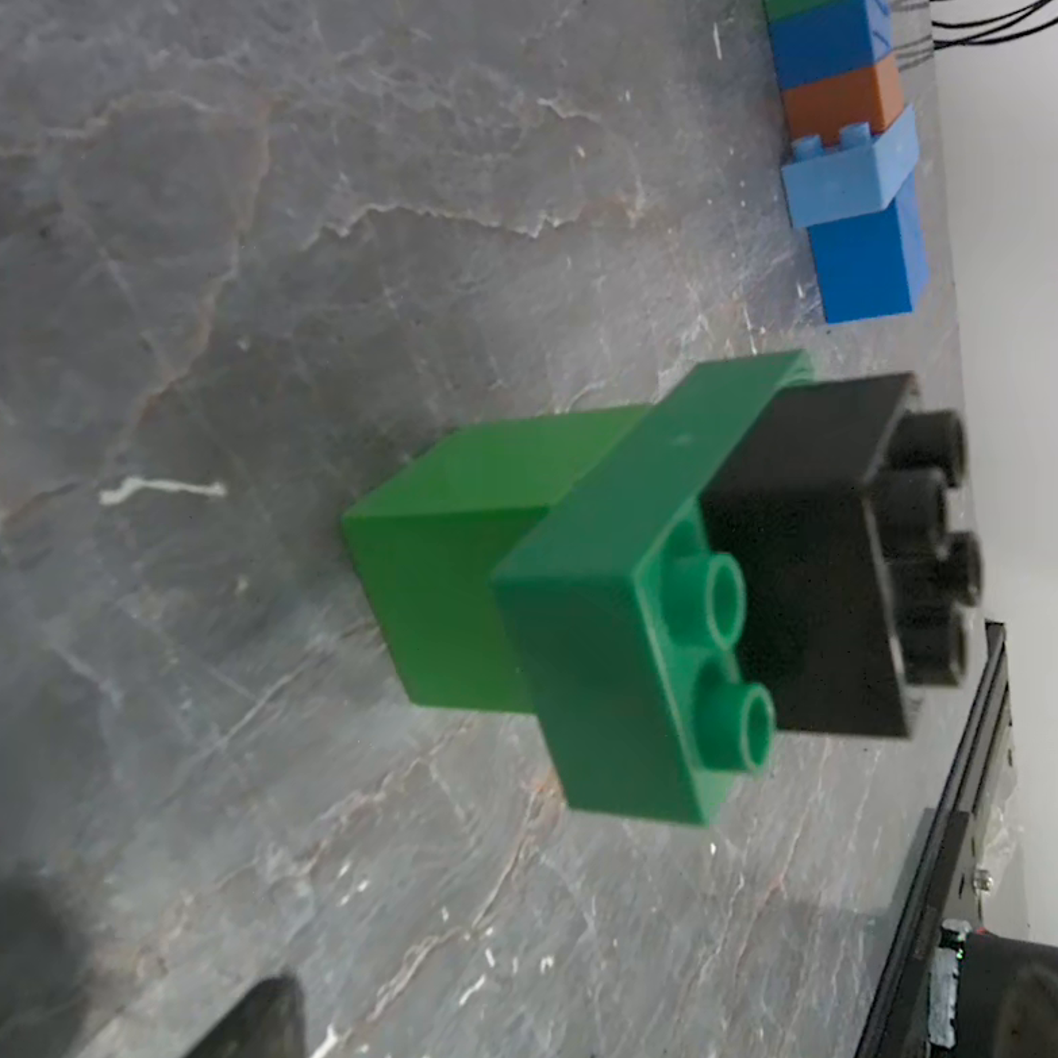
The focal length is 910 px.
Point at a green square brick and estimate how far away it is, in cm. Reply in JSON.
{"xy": [615, 593], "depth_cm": 9.2}
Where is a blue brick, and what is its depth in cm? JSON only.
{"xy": [831, 41], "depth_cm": 28.8}
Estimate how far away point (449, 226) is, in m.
0.154
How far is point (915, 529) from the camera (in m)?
0.099
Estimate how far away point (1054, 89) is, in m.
0.565
